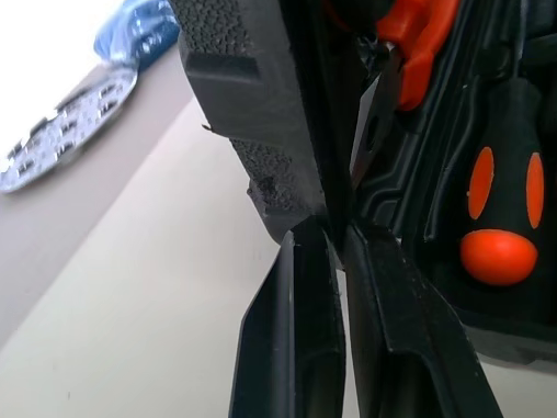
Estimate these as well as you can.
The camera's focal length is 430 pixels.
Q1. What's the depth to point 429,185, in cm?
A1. Roughly 13.9 centimetres

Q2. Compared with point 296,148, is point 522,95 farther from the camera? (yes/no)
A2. Yes

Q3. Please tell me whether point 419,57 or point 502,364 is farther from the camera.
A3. Point 419,57

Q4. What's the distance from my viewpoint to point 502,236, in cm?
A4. Roughly 11.7 centimetres

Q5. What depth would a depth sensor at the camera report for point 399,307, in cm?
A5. Roughly 6.5 centimetres

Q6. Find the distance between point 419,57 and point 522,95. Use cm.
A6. Roughly 3.8 centimetres

